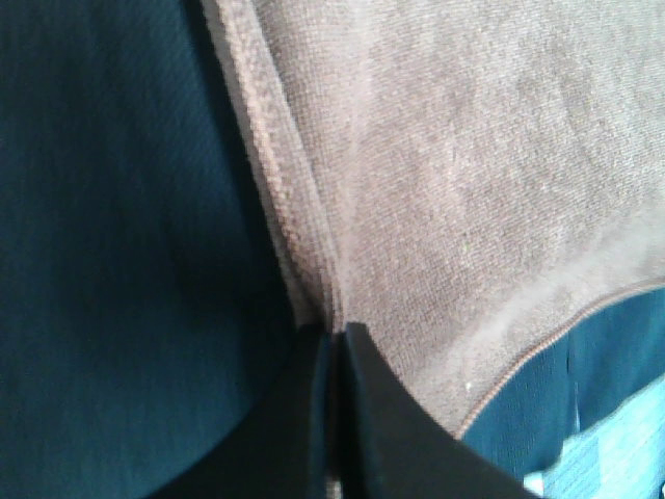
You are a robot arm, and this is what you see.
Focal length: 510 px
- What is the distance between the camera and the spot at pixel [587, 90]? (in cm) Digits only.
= 18.8
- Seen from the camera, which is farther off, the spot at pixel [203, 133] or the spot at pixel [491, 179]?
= spot at pixel [491, 179]
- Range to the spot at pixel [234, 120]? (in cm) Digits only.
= 12.5
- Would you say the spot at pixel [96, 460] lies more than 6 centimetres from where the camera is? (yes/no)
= Yes.
